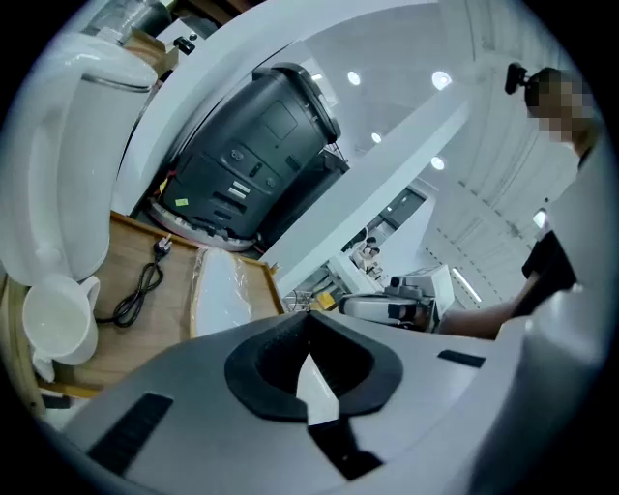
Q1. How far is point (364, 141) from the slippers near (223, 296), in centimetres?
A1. 686.7 cm

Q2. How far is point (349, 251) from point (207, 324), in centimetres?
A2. 127.4 cm

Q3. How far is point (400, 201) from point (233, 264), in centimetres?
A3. 716.0 cm

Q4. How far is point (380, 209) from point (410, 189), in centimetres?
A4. 658.2 cm

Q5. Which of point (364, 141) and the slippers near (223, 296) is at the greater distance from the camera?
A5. Point (364, 141)

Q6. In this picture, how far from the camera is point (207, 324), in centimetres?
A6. 18.5 cm

